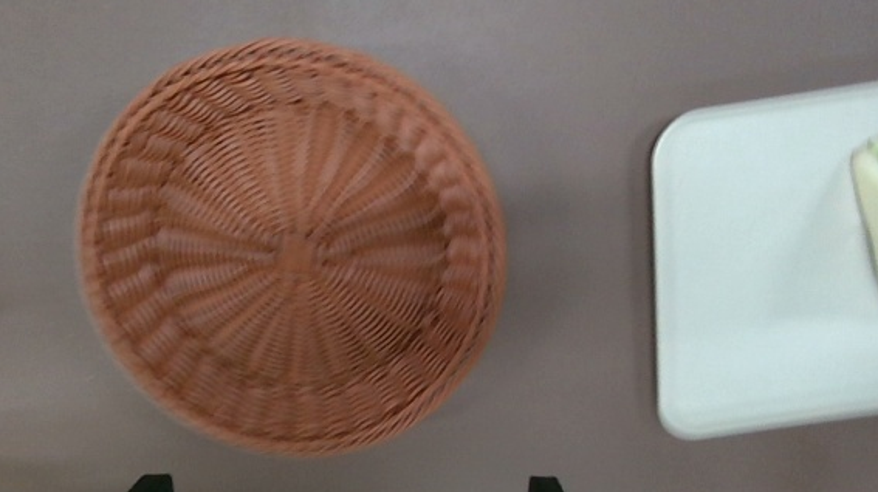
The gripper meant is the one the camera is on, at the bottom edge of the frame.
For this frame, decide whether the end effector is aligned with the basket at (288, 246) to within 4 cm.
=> no
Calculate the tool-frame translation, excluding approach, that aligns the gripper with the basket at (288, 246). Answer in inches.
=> left 2.8 in, up 1.5 in
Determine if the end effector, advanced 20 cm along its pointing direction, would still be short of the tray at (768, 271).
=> yes
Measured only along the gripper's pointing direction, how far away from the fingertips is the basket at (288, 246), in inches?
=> 11.8 in
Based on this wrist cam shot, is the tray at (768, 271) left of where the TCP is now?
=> no
